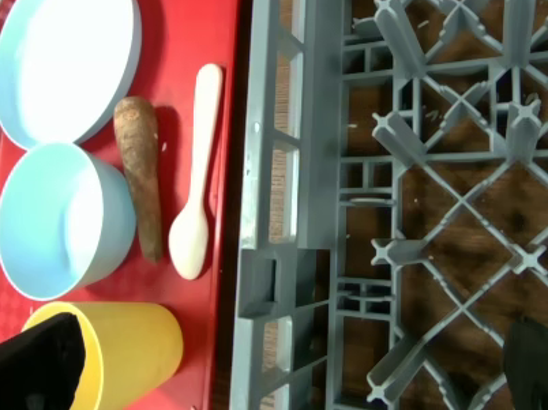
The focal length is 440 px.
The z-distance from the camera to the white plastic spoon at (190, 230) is 31.6 centimeters.
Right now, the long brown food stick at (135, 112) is 27.3 centimeters from the gripper tips.
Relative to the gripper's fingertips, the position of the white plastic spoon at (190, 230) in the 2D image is higher.
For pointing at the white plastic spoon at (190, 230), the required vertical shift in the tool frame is down.
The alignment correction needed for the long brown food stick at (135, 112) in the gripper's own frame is 11.8 centimeters left and 2.3 centimeters down.
